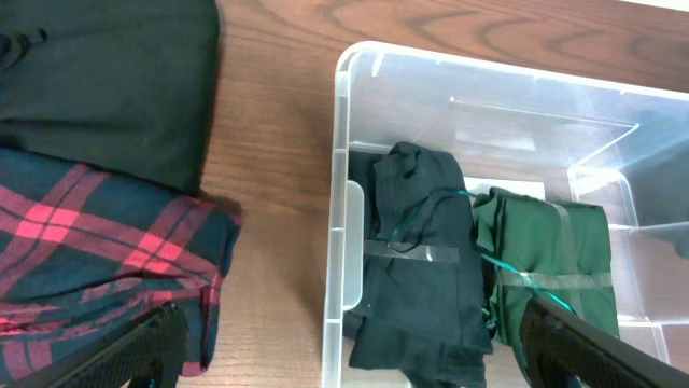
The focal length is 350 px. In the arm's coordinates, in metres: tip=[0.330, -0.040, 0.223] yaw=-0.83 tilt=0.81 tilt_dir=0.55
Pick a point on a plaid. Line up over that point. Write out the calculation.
Plaid: at (115, 247)
Where the gripper would land: (293, 315)
Gap right in the picture ~ -0.136 m
Gap up in the picture ~ 0.046 m
Picture right, in the arm's axes = (cos(yaw), sin(yaw)) = (cos(-0.83), sin(-0.83)) = (0.675, -0.738)
Picture up, in the arm's axes = (-sin(yaw), cos(yaw)) = (0.738, 0.675)
Move = gap right * picture right + gap up * picture up = -0.136 * (0.675, -0.738) + 0.046 * (0.738, 0.675) = (-0.058, 0.131) m
Target = tip + move = (0.330, -0.040) + (-0.058, 0.131) = (0.272, 0.091) m
Distance to move = sqrt((-0.058)**2 + 0.131**2) = 0.143 m
Lined up before the move (within 0.02 m)? 0.143 >= 0.02, so no
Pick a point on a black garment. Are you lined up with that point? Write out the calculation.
Black garment: at (109, 63)
Where the gripper would land: (293, 315)
Gap right in the picture ~ -0.173 m
Gap up in the picture ~ 0.203 m
Picture right, in the arm's axes = (cos(yaw), sin(yaw)) = (cos(-0.83), sin(-0.83)) = (0.675, -0.738)
Picture up, in the arm's axes = (-sin(yaw), cos(yaw)) = (0.738, 0.675)
Move = gap right * picture right + gap up * picture up = -0.173 * (0.675, -0.738) + 0.203 * (0.738, 0.675) = (0.033, 0.265) m
Target = tip + move = (0.330, -0.040) + (0.033, 0.265) = (0.363, 0.225) m
Distance to move = sqrt(0.033**2 + 0.265**2) = 0.267 m
Lined up (within 0.02 m)? 0.267 >= 0.02, so no
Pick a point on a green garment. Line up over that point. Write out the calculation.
Green garment: at (549, 237)
Where the gripper would land: (293, 315)
Gap right in the picture ~ 0.217 m
Gap up in the picture ~ 0.067 m
Picture right, in the arm's axes = (cos(yaw), sin(yaw)) = (cos(-0.83), sin(-0.83)) = (0.675, -0.738)
Picture up, in the arm's axes = (-sin(yaw), cos(yaw)) = (0.738, 0.675)
Move = gap right * picture right + gap up * picture up = 0.217 * (0.675, -0.738) + 0.067 * (0.738, 0.675) = (0.196, -0.115) m
Target = tip + move = (0.330, -0.040) + (0.196, -0.115) = (0.526, -0.155) m
Distance to move = sqrt(0.196**2 + (-0.115)**2) = 0.227 m
Lined up before the move (within 0.02 m)? 0.227 >= 0.02, so no
